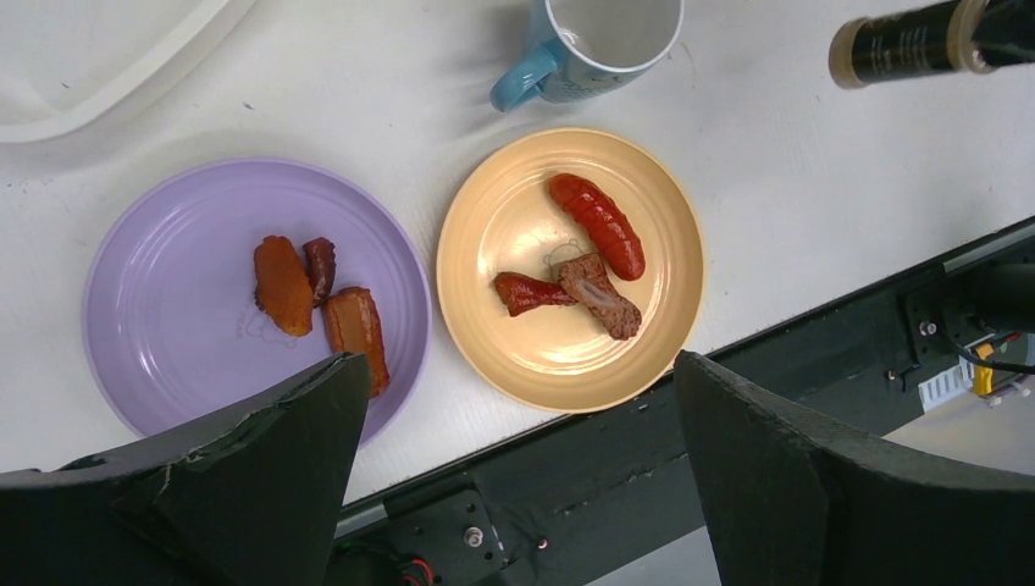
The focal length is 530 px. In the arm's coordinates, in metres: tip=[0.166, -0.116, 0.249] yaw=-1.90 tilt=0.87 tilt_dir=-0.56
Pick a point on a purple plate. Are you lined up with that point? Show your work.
Purple plate: at (171, 304)
Going straight down, the gripper lands at: (443, 315)
Gap right in the image ≈ -0.166 m
Gap up in the image ≈ 0.008 m
Image right, in the arm's axes = (cos(yaw), sin(yaw)) = (cos(-1.90), sin(-1.90)) = (-0.323, -0.946)
Image up, in the arm's axes = (-sin(yaw), cos(yaw)) = (0.946, -0.323)
Move = gap right × image right + gap up × image up = -0.166 × (-0.323, -0.946) + 0.008 × (0.946, -0.323) = (0.061, 0.154) m
New position = tip + move = (0.166, -0.116) + (0.061, 0.154) = (0.227, 0.038) m
Length of the move = √(0.061² + 0.154²) = 0.166 m
Lined up (within 0.02 m)? 0.166 ≥ 0.02, so no
